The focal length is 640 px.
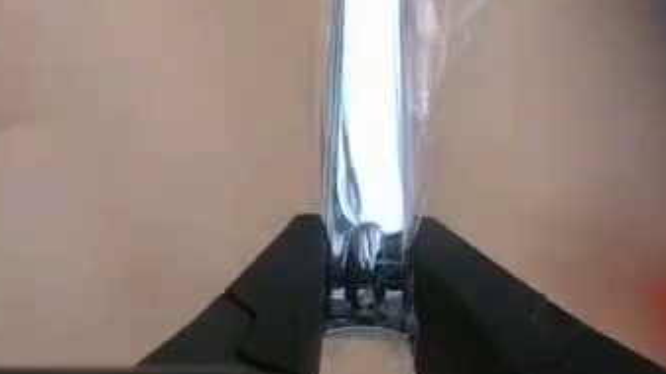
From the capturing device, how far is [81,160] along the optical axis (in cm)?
17.9

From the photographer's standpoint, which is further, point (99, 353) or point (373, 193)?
point (99, 353)

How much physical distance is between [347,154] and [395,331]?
2.7 cm

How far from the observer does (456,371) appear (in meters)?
0.080

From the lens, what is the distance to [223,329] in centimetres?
6.7

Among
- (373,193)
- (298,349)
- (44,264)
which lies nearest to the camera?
(298,349)

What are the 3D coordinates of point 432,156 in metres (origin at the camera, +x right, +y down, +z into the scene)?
(0.031, -0.010, 0.204)

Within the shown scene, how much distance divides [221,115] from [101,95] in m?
0.035

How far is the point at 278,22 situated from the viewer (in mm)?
197

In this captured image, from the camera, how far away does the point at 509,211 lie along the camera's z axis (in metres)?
0.208

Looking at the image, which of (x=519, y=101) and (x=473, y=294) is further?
(x=519, y=101)

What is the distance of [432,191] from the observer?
203mm

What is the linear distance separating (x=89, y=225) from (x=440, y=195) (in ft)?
0.344

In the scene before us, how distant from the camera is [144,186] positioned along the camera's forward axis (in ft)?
0.598

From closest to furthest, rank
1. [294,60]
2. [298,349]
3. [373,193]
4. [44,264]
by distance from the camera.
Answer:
[298,349] → [373,193] → [44,264] → [294,60]

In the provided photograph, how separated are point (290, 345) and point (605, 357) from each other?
0.101ft

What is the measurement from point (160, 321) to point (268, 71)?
0.079 metres

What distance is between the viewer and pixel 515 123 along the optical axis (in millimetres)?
213

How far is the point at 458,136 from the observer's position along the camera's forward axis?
0.207 metres

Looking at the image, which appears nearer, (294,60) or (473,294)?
(473,294)

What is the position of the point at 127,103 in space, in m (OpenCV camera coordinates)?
(-0.060, -0.025, 0.184)

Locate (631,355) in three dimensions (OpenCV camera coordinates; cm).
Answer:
(3.0, 1.7, 6.6)

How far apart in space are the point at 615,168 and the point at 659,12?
0.063 meters
